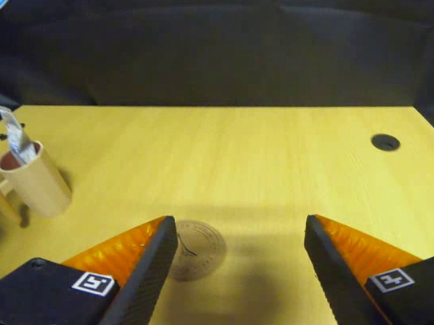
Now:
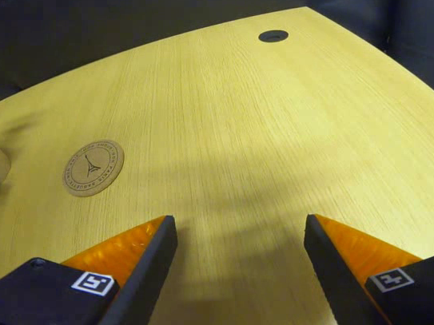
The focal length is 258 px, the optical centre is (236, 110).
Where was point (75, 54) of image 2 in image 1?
[171, 92]
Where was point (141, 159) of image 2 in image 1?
[238, 256]
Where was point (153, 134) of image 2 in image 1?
[256, 230]
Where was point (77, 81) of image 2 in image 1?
[166, 124]
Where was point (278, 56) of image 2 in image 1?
[391, 166]
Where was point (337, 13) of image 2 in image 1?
out of view
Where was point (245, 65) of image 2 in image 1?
[359, 170]
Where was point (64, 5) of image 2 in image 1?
[178, 39]
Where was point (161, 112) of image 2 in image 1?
[267, 204]
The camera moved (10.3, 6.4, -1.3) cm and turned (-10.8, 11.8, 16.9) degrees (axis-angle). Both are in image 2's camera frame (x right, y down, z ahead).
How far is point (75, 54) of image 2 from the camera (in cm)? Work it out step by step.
In image 1: (171, 92)
Lens distortion: too large to triangulate
Depth by eye ≈ 48.8 cm
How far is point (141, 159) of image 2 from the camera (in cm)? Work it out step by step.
In image 1: (238, 256)
Lens distortion: too large to triangulate
Depth by eye ≈ 27.2 cm
